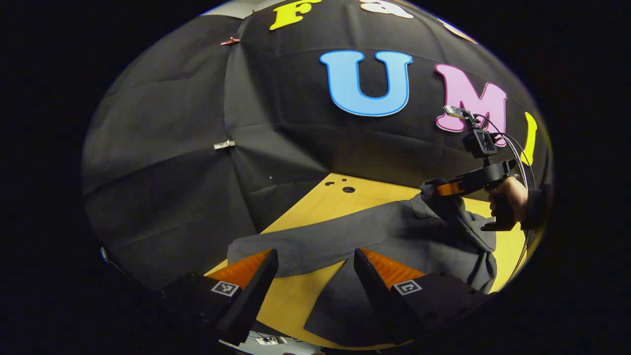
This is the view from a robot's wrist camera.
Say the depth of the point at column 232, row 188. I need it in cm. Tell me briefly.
About 67.2 centimeters from the camera.
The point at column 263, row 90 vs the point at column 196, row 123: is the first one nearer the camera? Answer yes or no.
No
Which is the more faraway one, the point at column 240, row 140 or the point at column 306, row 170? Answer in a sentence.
The point at column 306, row 170 is deeper.
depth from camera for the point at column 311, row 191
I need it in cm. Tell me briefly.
Maybe 66.2 centimeters.
